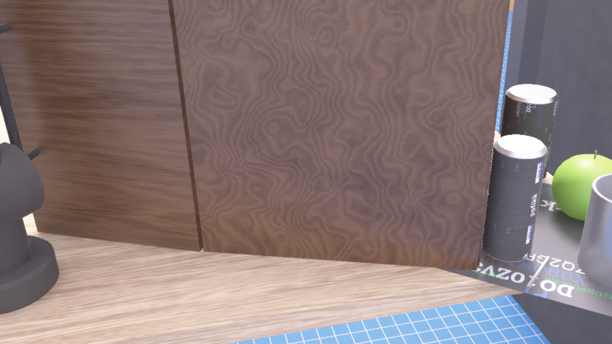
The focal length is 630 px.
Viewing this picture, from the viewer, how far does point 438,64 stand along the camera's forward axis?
58.4cm

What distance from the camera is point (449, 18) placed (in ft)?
1.85

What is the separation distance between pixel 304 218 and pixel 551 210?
0.33 metres

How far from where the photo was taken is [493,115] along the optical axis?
597mm

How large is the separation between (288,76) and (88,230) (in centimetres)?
32.3

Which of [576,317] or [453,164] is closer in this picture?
[453,164]

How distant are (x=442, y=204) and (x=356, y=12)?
217 mm

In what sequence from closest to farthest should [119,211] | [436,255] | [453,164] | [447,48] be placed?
[447,48] < [453,164] < [436,255] < [119,211]

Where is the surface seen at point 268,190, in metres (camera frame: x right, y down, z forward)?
(-0.040, 0.020, 0.676)

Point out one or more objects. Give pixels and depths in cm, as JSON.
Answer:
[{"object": "can", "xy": [513, 197], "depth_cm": 64.9}]

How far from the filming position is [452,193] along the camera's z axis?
64.2 cm

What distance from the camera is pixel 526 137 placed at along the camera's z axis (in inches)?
26.06

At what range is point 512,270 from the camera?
0.68 m

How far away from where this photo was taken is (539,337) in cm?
162.3

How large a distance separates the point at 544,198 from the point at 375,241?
269 mm

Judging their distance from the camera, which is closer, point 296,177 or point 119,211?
point 296,177

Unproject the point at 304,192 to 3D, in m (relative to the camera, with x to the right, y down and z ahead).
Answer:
(-0.001, 0.022, 0.670)

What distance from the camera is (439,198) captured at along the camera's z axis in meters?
0.65
